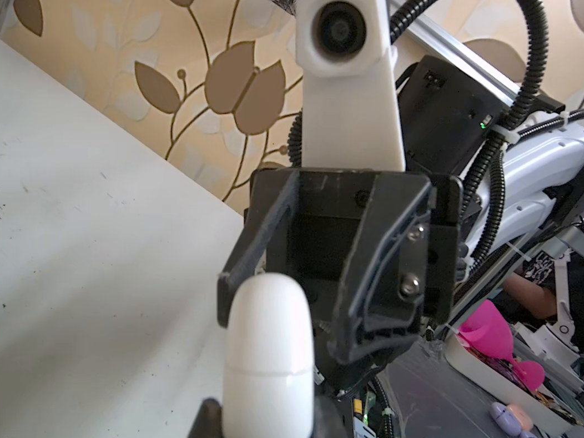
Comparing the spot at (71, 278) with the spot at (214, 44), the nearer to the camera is the spot at (71, 278).
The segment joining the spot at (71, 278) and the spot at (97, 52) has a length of 522 millimeters.
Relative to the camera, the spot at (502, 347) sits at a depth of 768 millimeters.
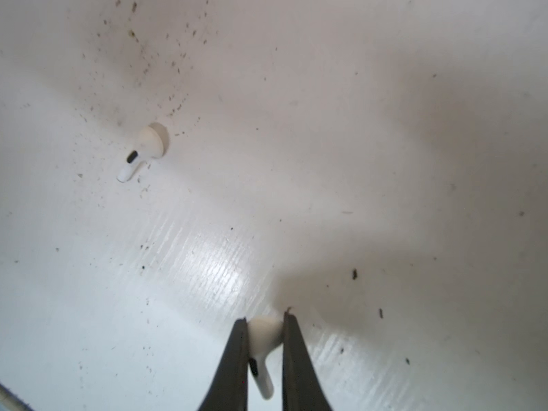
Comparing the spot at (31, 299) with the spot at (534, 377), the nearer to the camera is the spot at (534, 377).
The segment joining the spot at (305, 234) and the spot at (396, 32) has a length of 100 millimeters.
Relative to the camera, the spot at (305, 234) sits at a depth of 118 millimeters.
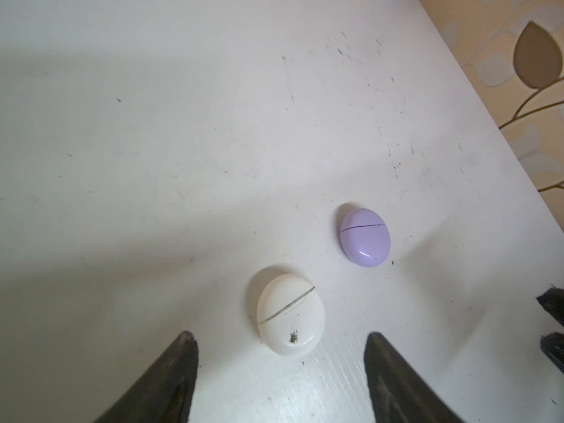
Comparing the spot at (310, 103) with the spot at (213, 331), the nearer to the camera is the spot at (213, 331).
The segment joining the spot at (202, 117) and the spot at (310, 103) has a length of 120 millimeters.
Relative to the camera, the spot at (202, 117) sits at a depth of 199 millimeters.
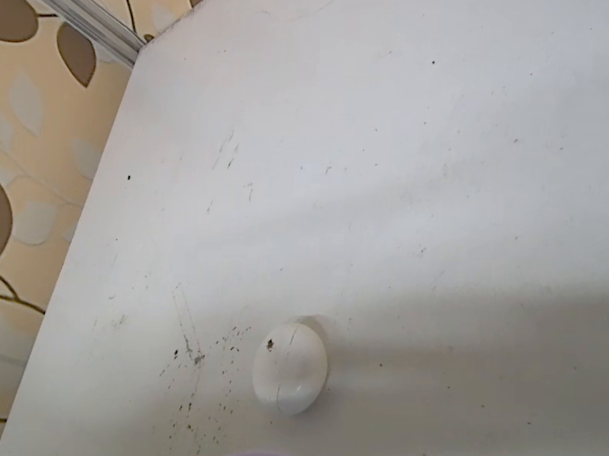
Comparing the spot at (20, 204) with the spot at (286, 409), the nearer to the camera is the spot at (286, 409).
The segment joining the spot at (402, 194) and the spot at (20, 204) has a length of 584 millimeters.
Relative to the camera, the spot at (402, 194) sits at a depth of 307 millimeters.
